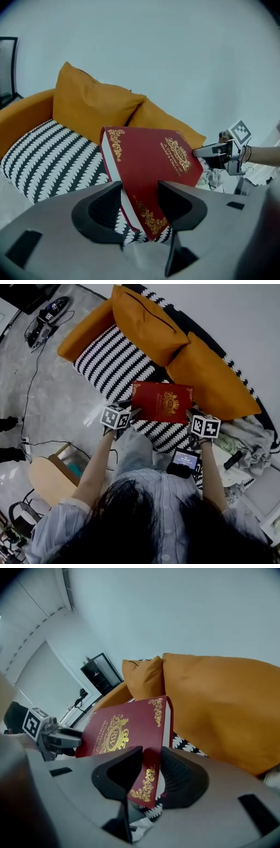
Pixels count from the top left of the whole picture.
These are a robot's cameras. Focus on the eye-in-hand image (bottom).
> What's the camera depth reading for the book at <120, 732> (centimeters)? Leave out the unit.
13.9
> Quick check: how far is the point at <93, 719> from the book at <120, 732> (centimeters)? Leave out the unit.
11.0
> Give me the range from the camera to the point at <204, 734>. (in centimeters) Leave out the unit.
20.9
